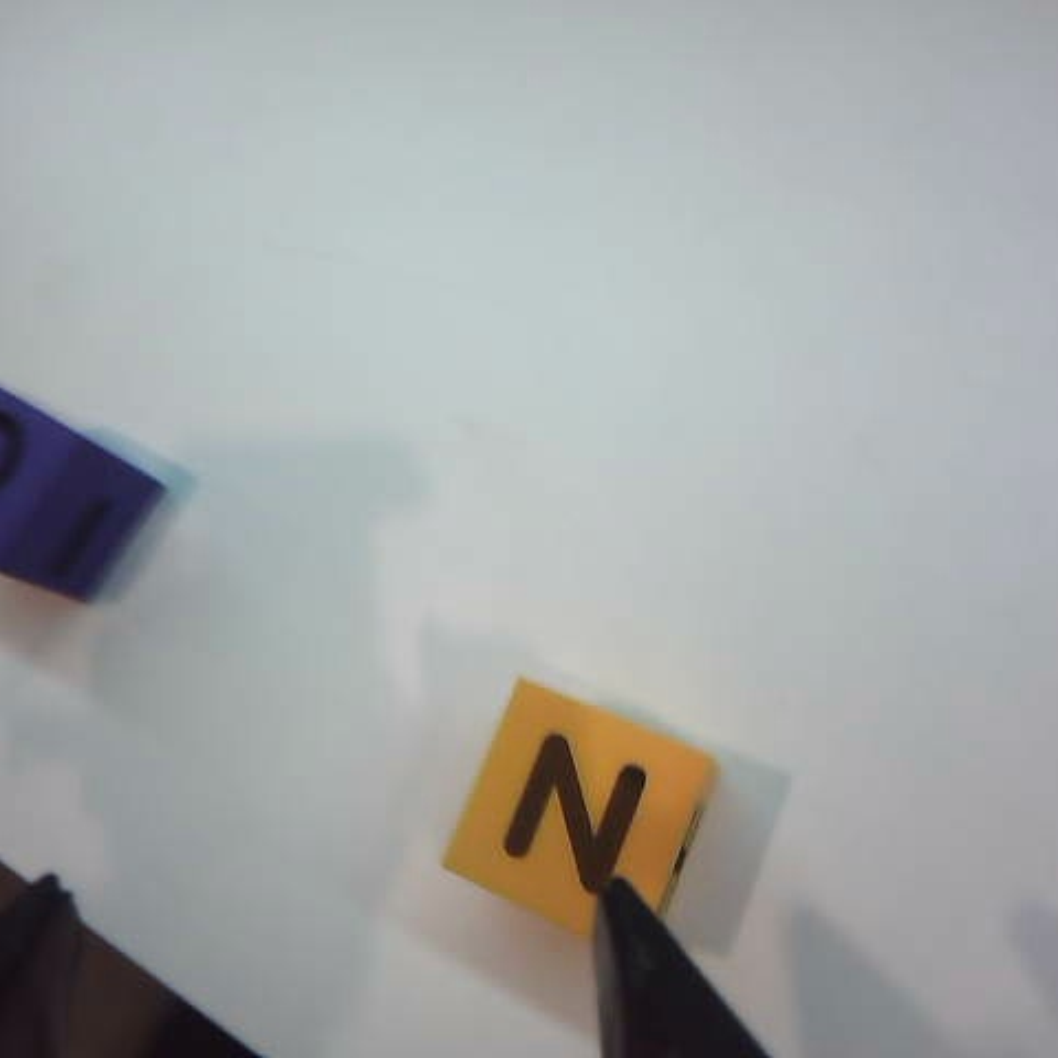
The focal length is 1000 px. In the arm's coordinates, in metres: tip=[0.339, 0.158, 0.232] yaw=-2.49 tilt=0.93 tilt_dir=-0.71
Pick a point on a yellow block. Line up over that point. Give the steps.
Yellow block: pixel (580, 807)
Spot straight below the gripper: (575, 908)
Offset right in the picture ~ 0.002 m
Offset up in the picture ~ 0.022 m
Picture right, in the arm's axes = (cos(yaw), sin(yaw)) = (cos(-2.49), sin(-2.49)) = (-0.795, -0.606)
Picture up, in the arm's axes = (-sin(yaw), cos(yaw)) = (0.606, -0.795)
Move = offset right * picture right + offset up * picture up = 0.002 * (-0.795, -0.606) + 0.022 * (0.606, -0.795) = (0.012, -0.019) m
Goal = tip + move = (0.339, 0.158) + (0.012, -0.019) = (0.351, 0.139) m
Length of the move = sqrt(0.012**2 + (-0.019)**2) = 0.022 m
Lined up to begin with (within 0.02 m)? 0.022 >= 0.02, so no
